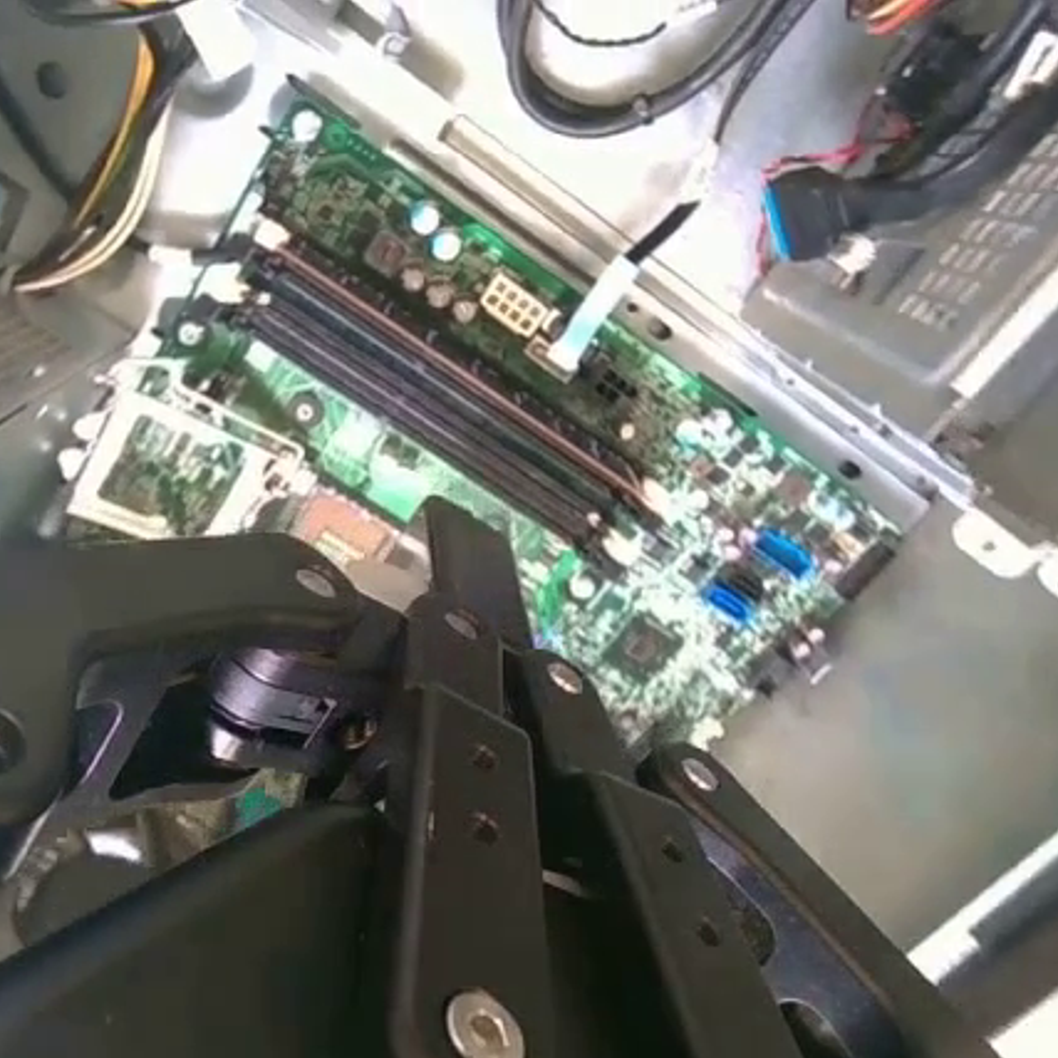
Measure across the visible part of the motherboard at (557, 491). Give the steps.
Real span ≈ 23.8 cm
Opposite edges: (197, 288), (823, 641)
Span in the image = √((823 - 197)² + (641 - 288)²) = 719 px
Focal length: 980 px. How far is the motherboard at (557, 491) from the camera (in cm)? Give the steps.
Depth = focal length · real span / span in the image = 980 · 23.8 / 719 = 32.4 cm
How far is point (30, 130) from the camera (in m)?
0.296
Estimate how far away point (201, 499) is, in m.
0.336
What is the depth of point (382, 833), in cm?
8.5
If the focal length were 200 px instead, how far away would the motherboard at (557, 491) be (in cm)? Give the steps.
Depth = focal length · real span / span in the image = 200 · 23.8 / 719 = 6.6 cm
